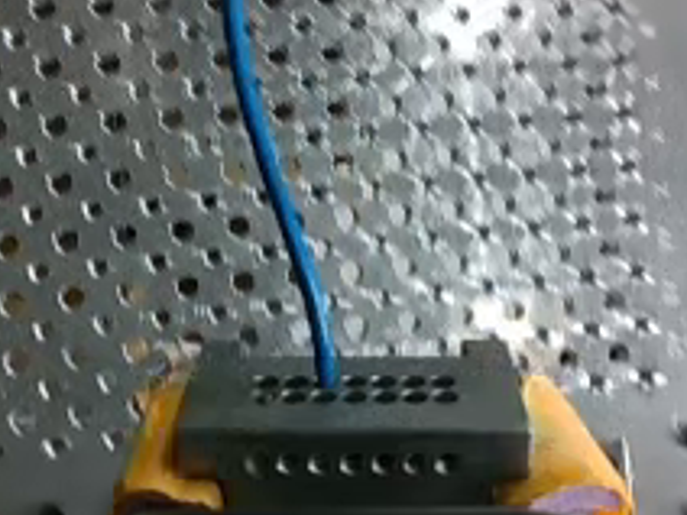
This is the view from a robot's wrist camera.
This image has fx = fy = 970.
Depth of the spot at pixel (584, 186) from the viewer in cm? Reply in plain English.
Along the camera's viewing axis, the spot at pixel (584, 186) is 37.2 centimeters out.
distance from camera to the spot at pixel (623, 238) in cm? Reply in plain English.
In this image, the depth of the spot at pixel (623, 238) is roughly 37.4 centimeters.
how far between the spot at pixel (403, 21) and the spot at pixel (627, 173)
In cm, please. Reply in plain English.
Straight-line distance, the spot at pixel (403, 21) to the spot at pixel (627, 173): 10.3 centimeters.
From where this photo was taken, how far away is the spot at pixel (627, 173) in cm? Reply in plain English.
The photo places the spot at pixel (627, 173) at a depth of 37.5 centimeters.
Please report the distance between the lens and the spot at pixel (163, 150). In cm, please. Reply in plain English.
From the viewpoint of this photo, the spot at pixel (163, 150) is 34.5 centimeters away.
